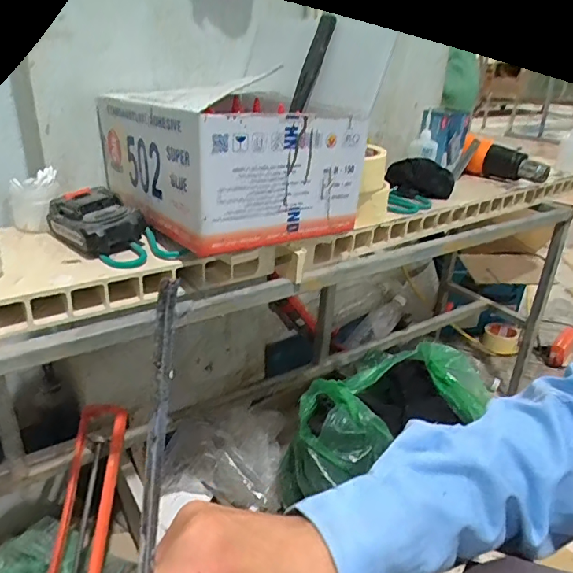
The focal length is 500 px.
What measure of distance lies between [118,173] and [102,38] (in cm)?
17.2

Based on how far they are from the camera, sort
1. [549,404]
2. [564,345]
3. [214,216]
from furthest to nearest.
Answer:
[564,345]
[214,216]
[549,404]

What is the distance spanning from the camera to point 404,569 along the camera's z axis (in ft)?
0.901

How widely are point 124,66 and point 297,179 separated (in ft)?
1.046

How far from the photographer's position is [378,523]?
0.905 ft

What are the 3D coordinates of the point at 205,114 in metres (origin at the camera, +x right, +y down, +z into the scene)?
(-0.076, -0.162, 0.469)

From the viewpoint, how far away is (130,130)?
59.2 centimetres

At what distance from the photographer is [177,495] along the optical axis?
0.864m

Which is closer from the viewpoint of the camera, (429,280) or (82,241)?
(82,241)

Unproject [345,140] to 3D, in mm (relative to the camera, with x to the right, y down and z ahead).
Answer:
(67, -166, 568)

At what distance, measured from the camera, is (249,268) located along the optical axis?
63.3cm

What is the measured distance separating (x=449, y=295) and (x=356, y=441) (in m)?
0.660

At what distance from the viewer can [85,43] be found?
2.081ft

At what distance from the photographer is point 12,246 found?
1.846 feet

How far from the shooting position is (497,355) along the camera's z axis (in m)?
1.370

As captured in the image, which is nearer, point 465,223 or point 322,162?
point 322,162

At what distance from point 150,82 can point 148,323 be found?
385 mm

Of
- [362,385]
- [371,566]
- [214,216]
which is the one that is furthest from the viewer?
[362,385]

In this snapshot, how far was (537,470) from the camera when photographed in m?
0.318

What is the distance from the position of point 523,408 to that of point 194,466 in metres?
0.613

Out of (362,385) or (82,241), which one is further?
(362,385)

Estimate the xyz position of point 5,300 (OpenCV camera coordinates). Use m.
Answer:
(-0.265, 0.013, 0.470)

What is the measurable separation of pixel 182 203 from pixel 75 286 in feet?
0.450
